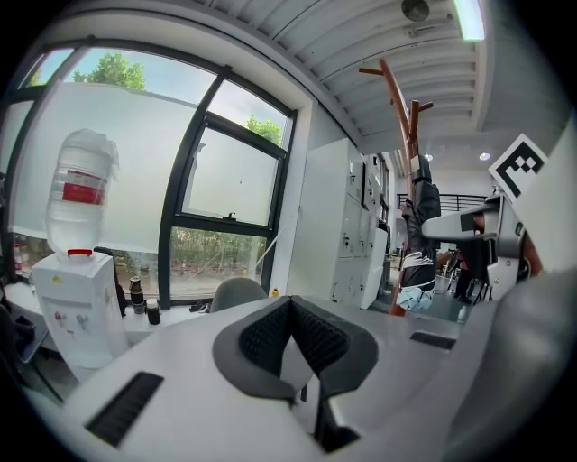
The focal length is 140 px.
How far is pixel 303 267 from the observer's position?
1.025 meters

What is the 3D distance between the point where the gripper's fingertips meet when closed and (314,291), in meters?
0.913

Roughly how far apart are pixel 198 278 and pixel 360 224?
1.390 metres

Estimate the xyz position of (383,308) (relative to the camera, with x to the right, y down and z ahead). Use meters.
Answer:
(1.296, 1.050, 1.484)

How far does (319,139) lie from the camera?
126.9 cm

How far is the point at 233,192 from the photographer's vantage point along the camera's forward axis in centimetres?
107.1

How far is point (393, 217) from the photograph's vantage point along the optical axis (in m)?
5.019

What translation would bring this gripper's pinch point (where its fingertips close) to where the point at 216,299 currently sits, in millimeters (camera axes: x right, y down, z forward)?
(-336, 261, 438)

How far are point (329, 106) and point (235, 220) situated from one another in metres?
1.722

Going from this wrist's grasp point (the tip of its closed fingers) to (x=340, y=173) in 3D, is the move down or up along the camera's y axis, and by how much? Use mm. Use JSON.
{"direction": "up", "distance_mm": 454}

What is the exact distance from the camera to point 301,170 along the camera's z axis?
117.0 cm

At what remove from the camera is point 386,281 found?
85.43 inches

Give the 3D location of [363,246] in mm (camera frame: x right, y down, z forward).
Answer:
(695, 145, 1156)

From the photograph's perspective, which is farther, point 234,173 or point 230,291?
point 234,173

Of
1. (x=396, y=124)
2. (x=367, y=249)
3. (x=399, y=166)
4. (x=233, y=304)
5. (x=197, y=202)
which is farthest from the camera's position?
(x=399, y=166)

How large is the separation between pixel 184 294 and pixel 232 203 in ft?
2.750

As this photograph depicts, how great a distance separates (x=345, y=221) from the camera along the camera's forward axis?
2.836 ft

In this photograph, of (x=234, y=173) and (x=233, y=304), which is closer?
(x=233, y=304)

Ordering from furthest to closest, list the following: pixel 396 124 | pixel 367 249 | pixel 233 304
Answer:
1. pixel 396 124
2. pixel 367 249
3. pixel 233 304

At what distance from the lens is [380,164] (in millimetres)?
4382

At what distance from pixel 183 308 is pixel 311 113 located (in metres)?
2.135

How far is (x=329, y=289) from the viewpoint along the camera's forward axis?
834 millimetres

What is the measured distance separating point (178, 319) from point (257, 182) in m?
1.249

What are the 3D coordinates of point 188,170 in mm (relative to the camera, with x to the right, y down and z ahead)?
(-711, -431, 804)

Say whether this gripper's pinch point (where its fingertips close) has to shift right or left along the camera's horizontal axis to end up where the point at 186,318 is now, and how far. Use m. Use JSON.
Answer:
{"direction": "left", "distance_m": 0.706}

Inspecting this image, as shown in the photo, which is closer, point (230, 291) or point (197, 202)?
point (230, 291)

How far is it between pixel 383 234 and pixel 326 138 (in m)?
1.375
